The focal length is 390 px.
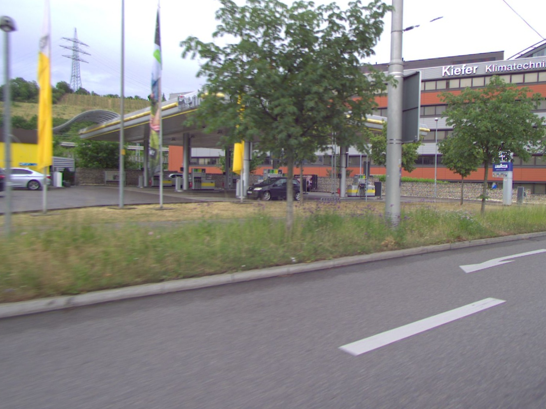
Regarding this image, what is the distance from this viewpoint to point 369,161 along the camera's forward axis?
956 inches

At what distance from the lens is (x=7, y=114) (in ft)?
23.1

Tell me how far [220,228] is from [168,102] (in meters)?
16.6

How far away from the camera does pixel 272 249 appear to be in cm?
806

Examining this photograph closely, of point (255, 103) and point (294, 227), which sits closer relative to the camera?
point (255, 103)

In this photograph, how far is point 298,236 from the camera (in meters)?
8.92

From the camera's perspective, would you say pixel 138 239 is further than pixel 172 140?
No

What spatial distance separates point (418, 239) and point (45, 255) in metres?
8.21

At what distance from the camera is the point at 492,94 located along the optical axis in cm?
1431

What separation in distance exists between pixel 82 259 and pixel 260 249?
9.91ft

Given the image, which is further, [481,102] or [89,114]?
[89,114]

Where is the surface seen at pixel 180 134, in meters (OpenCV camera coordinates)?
(-7.92, -5.85, 33.90)

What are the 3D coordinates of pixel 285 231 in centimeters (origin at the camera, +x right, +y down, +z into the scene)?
(30, 59, 901)

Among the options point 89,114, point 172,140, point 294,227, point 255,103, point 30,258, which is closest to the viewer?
point 30,258

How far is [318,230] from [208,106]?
13.5ft

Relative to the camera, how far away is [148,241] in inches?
278

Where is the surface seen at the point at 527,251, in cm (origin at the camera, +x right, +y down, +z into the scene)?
(662, 118, 963)

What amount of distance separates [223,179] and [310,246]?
43.0 metres

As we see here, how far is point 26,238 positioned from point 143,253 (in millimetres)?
1698

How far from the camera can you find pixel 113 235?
289 inches

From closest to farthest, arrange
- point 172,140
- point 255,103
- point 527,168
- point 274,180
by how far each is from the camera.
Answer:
point 255,103, point 274,180, point 172,140, point 527,168

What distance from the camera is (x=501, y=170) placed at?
96.2 feet

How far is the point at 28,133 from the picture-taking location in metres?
29.7
